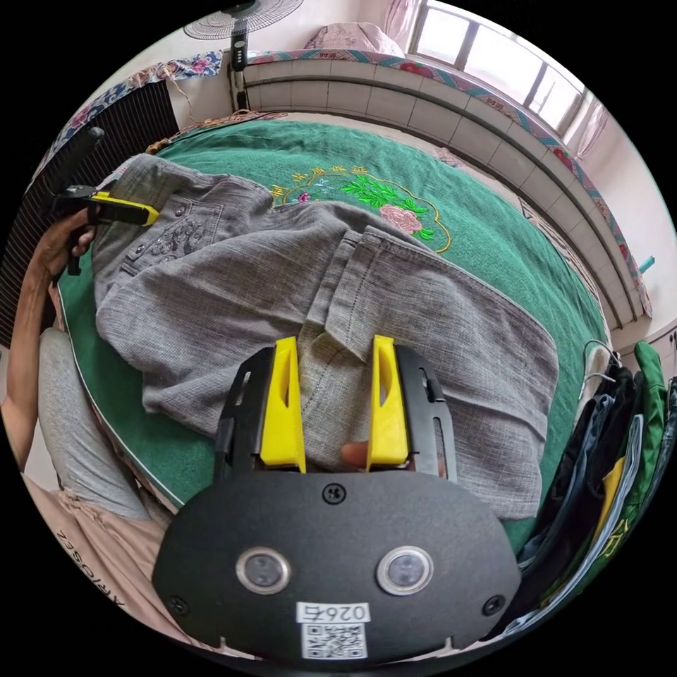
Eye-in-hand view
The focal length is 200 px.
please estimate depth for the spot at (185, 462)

I'd estimate 6.8 inches.

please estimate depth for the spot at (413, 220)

I'd estimate 12.5 inches.

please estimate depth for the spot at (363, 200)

I'd estimate 12.6 inches.

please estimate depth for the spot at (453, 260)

I'd estimate 11.4 inches.

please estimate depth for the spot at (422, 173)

I'd estimate 14.7 inches.

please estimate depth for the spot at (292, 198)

I'd estimate 12.2 inches.

